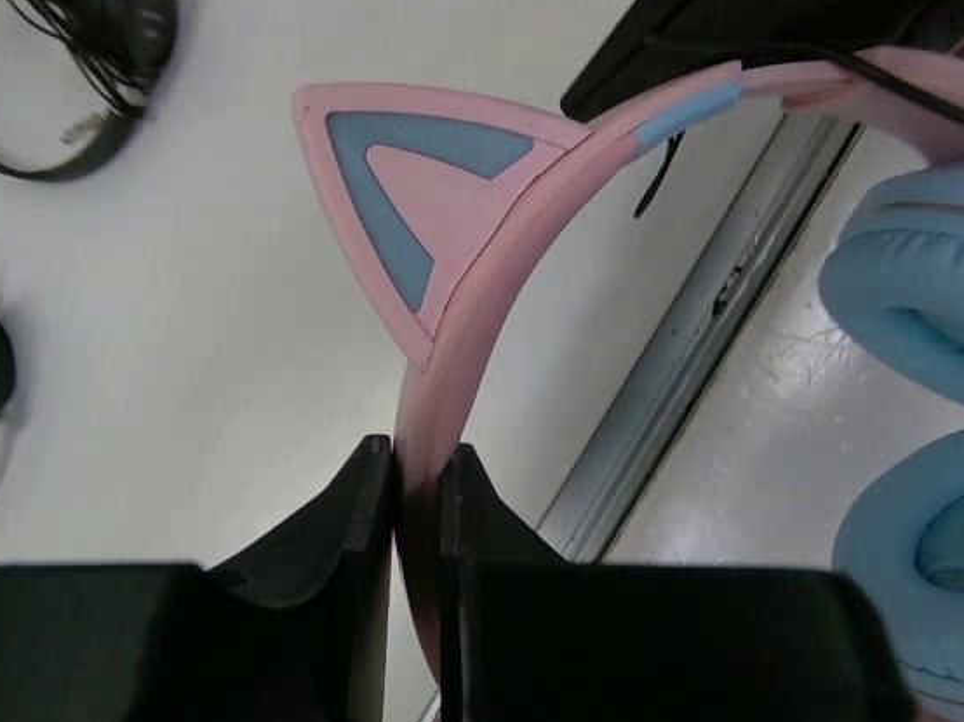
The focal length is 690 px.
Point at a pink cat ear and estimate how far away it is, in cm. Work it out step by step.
Position in the image: (420, 169)
Endpoints: (295, 100), (489, 238)
Apparent size = sqrt((489 - 295)**2 + (238 - 100)**2) = 238 px
Real size ~ 4.1 cm
Depth = focal length * real size / apparent size = 690 * 4.1 / 238 = 11.9 cm
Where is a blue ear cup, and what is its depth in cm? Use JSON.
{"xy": [923, 536], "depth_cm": 18.6}
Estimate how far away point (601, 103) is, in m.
0.185
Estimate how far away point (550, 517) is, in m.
0.410
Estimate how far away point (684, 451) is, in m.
0.401
